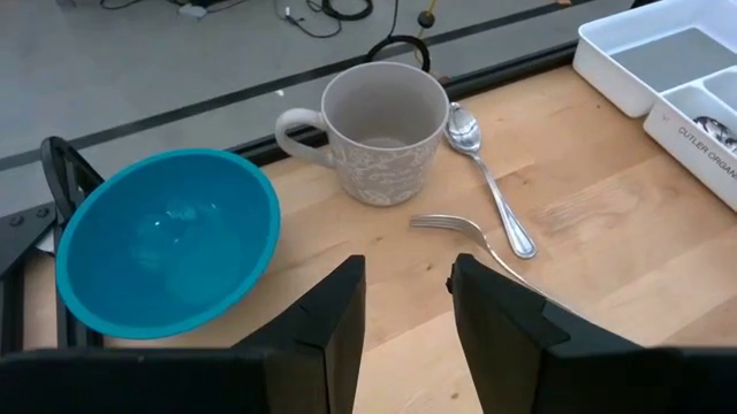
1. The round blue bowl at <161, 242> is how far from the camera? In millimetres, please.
312 millimetres
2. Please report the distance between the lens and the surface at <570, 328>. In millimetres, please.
64 millimetres
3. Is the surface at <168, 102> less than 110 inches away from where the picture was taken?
Yes
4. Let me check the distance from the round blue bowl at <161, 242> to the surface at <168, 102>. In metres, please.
1.594 metres
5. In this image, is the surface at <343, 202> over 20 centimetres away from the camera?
Yes
